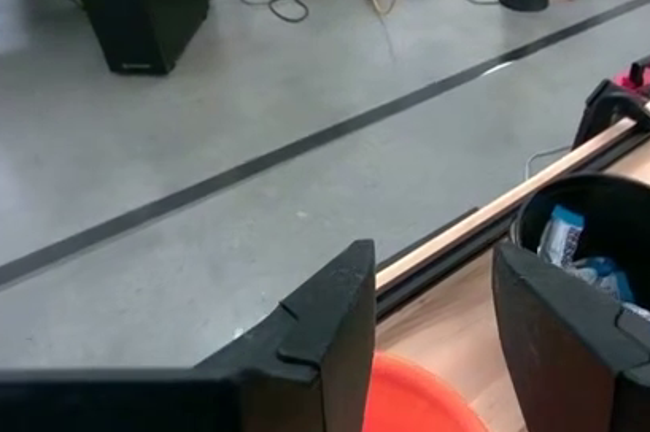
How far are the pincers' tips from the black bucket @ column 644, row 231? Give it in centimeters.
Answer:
37.2
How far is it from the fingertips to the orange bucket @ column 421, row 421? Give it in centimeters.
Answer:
20.3
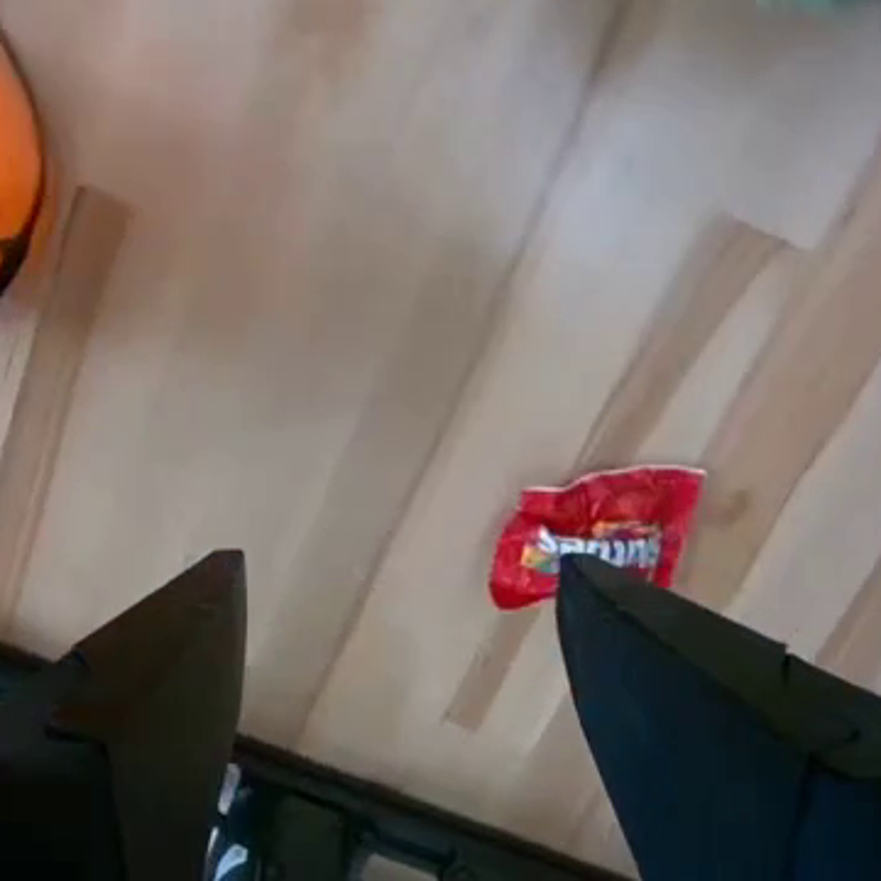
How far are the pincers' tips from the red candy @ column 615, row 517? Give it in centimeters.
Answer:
21.9
